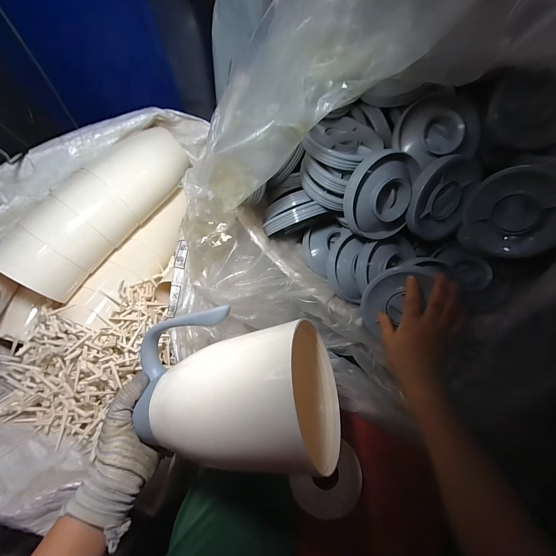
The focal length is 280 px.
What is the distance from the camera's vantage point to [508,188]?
0.46 m

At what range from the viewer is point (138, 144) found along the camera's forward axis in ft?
1.86

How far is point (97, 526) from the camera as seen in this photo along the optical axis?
26.9 centimetres

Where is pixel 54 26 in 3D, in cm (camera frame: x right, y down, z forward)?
(-42.6, -47.7, 56.7)

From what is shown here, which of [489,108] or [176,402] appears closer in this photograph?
[176,402]

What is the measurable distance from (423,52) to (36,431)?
2.517ft

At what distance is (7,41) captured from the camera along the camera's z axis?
1.734 feet

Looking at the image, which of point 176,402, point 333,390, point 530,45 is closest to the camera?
point 176,402

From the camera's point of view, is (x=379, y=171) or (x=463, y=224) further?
(x=463, y=224)

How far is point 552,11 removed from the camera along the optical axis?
357mm

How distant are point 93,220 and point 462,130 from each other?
65.1 centimetres

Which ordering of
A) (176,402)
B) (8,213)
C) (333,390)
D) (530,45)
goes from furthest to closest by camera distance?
(8,213) > (530,45) > (333,390) > (176,402)

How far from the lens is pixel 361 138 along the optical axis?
1.642ft

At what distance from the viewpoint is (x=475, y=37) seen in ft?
1.38

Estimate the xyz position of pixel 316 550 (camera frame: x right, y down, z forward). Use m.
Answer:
(0.051, 0.356, 0.357)

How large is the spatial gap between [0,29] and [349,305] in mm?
787

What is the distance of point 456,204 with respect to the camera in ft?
1.67

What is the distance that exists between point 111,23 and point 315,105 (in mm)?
565

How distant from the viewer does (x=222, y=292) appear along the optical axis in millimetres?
494

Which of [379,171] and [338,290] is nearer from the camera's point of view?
[379,171]

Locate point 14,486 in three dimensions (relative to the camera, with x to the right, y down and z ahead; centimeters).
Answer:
(-37.2, 29.6, 39.4)

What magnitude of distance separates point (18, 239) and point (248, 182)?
389mm

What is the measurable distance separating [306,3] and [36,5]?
1.718ft
